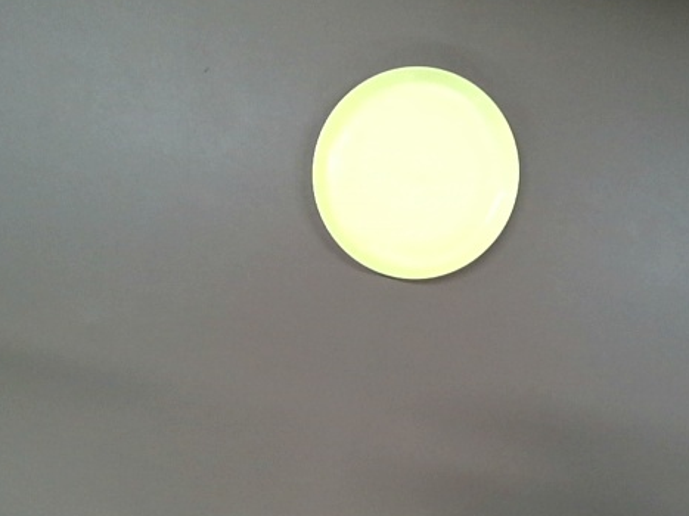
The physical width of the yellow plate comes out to 0.185 m.
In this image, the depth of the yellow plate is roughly 0.520 m.
